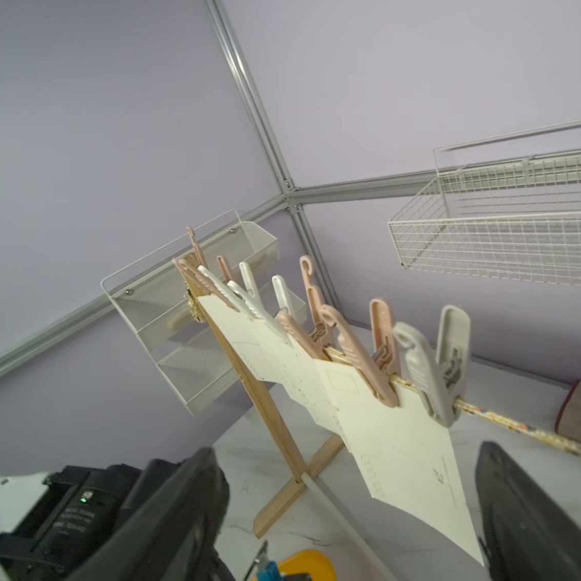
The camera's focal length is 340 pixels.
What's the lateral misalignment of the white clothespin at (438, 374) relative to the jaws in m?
right: 0.036 metres
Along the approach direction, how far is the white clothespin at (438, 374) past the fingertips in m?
0.038 metres
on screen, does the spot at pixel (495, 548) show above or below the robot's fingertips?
below
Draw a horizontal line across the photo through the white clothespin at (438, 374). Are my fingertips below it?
yes
